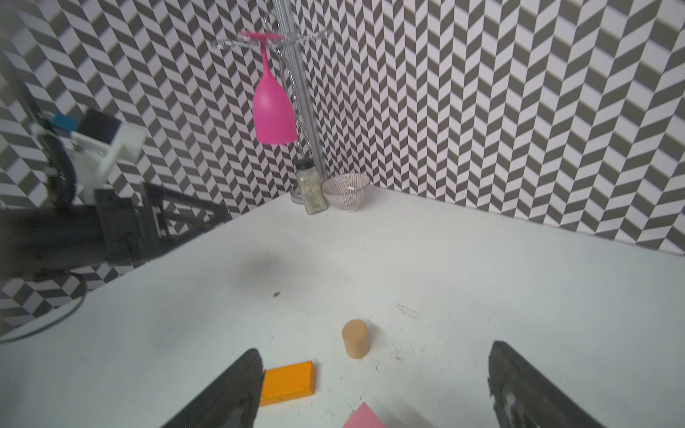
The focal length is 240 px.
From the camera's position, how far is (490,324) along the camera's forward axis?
0.290 m

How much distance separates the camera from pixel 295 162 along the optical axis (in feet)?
1.749

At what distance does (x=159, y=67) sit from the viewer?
0.496 metres

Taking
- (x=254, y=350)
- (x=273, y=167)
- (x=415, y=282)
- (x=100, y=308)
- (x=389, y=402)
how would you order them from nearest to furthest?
1. (x=254, y=350)
2. (x=389, y=402)
3. (x=415, y=282)
4. (x=100, y=308)
5. (x=273, y=167)

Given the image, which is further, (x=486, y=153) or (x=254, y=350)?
(x=486, y=153)

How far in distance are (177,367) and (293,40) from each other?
0.543m

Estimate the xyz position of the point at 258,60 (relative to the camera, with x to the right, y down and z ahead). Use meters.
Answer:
(-0.294, -0.416, 0.634)

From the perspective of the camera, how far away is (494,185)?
0.476 metres

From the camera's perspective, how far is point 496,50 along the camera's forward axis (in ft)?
1.253

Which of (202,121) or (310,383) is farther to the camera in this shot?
(202,121)

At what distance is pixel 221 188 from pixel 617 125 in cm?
80.8

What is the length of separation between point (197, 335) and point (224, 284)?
0.092 metres

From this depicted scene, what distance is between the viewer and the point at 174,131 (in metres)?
0.540

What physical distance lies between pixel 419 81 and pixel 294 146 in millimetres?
456

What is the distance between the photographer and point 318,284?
38.1cm

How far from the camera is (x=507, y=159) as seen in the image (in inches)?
17.36

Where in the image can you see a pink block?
(365, 416)

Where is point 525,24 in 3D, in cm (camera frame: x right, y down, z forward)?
(22.9, -28.1, 35.0)
